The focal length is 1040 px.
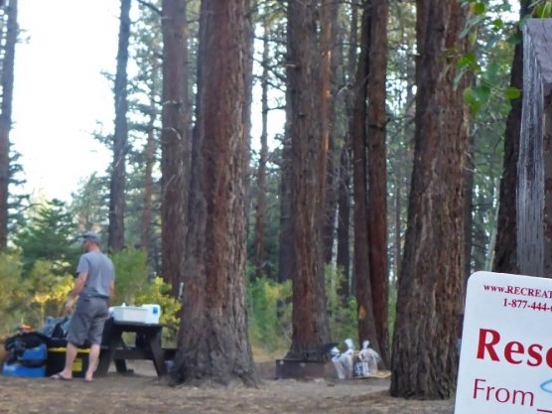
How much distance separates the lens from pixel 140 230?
164ft

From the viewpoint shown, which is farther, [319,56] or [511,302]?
[319,56]

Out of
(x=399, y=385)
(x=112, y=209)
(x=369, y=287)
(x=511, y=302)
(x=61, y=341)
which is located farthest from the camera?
(x=112, y=209)

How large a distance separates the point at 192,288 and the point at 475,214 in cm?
3607

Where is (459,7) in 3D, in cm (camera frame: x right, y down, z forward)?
(173, -189, 999)

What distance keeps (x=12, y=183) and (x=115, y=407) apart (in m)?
27.7

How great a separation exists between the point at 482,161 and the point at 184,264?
2418 centimetres

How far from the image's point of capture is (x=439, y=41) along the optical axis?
33.6 feet

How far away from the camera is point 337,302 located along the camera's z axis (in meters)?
25.7

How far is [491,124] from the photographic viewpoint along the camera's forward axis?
2628 cm

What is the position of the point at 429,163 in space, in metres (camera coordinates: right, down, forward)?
(1.51, -0.43, 10.42)

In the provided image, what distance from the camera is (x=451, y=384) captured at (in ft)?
33.3

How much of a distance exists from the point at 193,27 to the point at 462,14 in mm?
32115

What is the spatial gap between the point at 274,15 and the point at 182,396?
14.8 m

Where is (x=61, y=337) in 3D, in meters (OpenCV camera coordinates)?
(-2.78, 1.68, 13.33)

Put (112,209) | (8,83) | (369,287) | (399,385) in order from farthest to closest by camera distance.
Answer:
(8,83) > (112,209) > (369,287) > (399,385)

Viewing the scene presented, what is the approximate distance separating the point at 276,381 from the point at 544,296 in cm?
1199

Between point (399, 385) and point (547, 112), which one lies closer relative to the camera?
point (547, 112)

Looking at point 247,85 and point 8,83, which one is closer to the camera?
point 247,85

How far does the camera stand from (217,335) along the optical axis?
1138cm

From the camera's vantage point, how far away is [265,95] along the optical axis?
39.8 m

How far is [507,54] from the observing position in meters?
4.14

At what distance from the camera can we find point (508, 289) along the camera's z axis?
1830 mm
